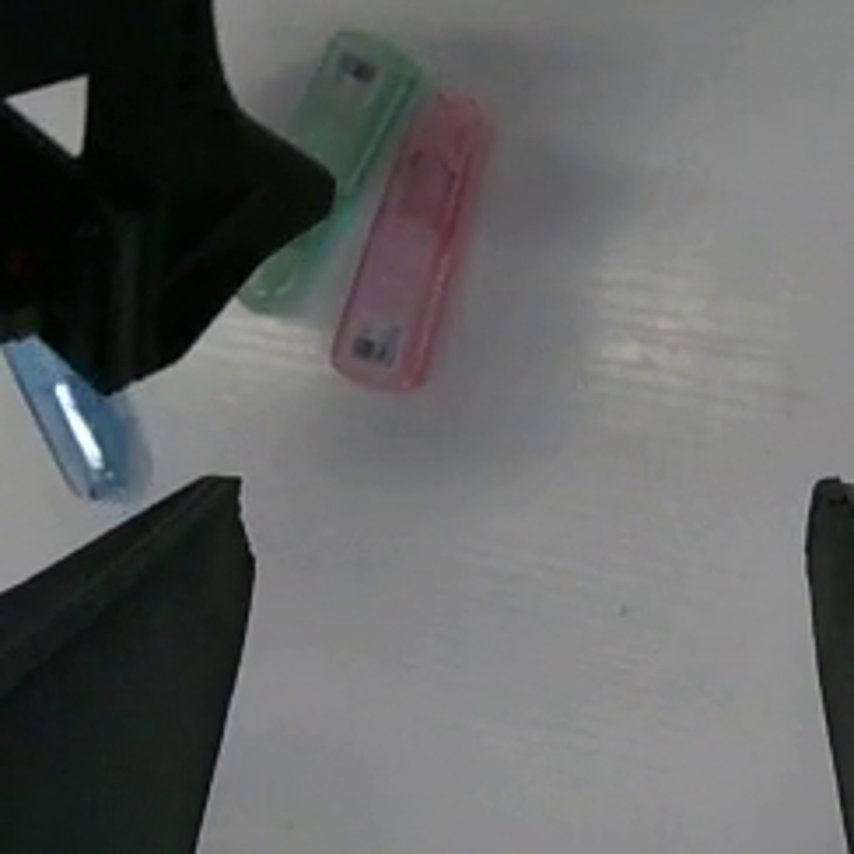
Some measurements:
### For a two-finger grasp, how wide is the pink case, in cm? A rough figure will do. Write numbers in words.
three centimetres

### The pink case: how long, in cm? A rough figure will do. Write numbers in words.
eight centimetres

